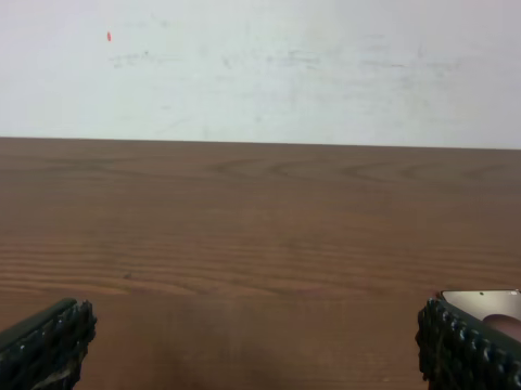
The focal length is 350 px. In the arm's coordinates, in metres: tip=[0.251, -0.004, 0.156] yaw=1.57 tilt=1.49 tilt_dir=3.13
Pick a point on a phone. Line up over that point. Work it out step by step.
Phone: at (503, 308)
Where the gripper would land: below the picture
Gap right in the picture ~ 0.225 m
Gap up in the picture ~ 0.148 m
Picture right, in the arm's axes = (cos(yaw), sin(yaw)) = (cos(1.57), sin(1.57)) = (0.001, 1.000)
Picture up, in the arm's axes = (-sin(yaw), cos(yaw)) = (-1.000, 0.001)
Move = gap right * picture right + gap up * picture up = 0.225 * (0.001, 1.000) + 0.148 * (-1.000, 0.001) = (-0.148, 0.225) m
Goal = tip + move = (0.251, -0.004) + (-0.148, 0.225) = (0.103, 0.221) m
Length of the move = sqrt((-0.148)**2 + 0.225**2) = 0.269 m
Already lined up (within 0.02 m)? 0.269 >= 0.02, so no
